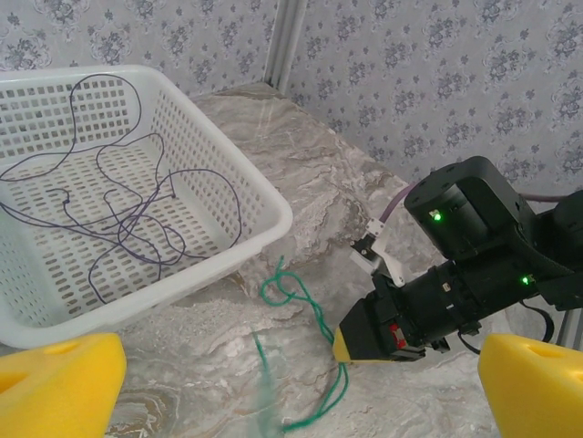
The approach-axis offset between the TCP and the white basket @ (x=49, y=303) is 20.4 cm.
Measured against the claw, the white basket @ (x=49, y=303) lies left.
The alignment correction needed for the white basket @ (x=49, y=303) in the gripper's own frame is 24.3 cm to the left and 15.0 cm down.
